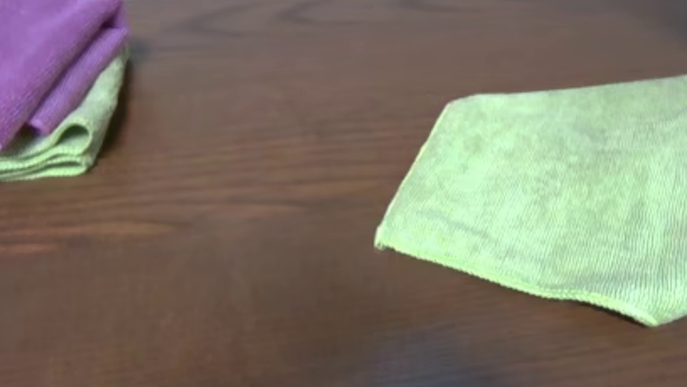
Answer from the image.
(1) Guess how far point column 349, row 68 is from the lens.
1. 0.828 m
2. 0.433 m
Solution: 2. 0.433 m
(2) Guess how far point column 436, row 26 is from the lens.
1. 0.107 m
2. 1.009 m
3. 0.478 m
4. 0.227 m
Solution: 3. 0.478 m
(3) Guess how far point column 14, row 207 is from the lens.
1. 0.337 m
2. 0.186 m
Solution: 1. 0.337 m
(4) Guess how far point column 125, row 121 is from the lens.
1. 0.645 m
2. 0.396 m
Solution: 2. 0.396 m
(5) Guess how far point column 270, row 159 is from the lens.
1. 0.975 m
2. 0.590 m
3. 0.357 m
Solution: 3. 0.357 m
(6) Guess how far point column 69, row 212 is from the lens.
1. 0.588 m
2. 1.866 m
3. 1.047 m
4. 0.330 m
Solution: 4. 0.330 m
